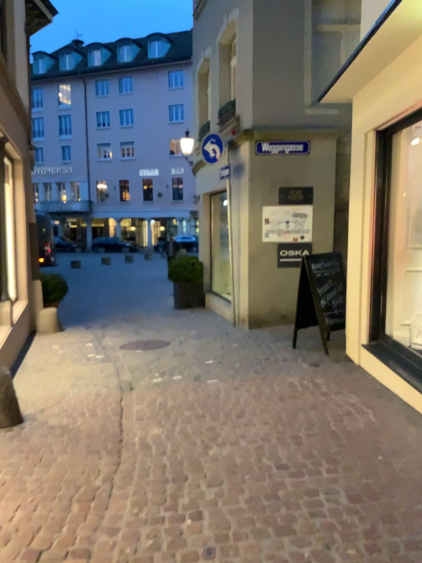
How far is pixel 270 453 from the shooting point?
123 inches

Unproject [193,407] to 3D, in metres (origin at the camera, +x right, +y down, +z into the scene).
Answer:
(-0.15, 1.15, 4.12)

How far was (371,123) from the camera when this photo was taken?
454 centimetres

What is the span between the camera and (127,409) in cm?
409

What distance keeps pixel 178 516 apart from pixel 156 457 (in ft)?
2.45

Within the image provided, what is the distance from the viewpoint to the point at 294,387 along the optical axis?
4.58 m

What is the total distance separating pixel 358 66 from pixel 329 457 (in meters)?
3.38

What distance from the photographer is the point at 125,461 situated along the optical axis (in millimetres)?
3078

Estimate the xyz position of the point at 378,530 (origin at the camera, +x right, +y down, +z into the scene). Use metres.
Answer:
(0.79, 1.20, 2.23)

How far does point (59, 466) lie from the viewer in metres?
2.99

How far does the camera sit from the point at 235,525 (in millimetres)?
2311

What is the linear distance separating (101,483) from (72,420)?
1145 millimetres

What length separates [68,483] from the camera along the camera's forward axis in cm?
277

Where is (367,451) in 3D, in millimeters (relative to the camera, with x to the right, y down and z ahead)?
(1027, 1148, 3086)

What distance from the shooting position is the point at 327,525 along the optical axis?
89.6 inches
